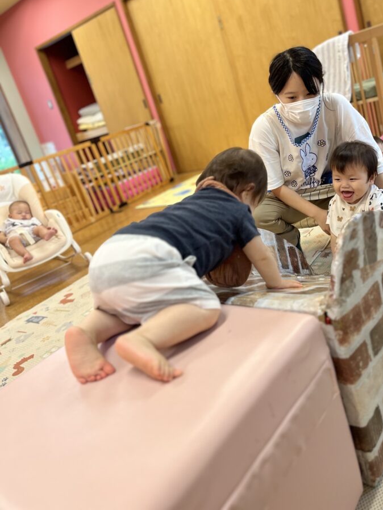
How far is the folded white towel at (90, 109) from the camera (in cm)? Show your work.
Endpoints: (78, 114), (99, 106)
Actual size ≈ 32.4 cm
Size in pixels = √((99 − 78)² + (114 − 106)²) = 22 px
Focal length ≈ 420 px
Distance from the camera = focal length × actual size / size in pixels = 420 × 32.4 / 22 = 618.5 cm
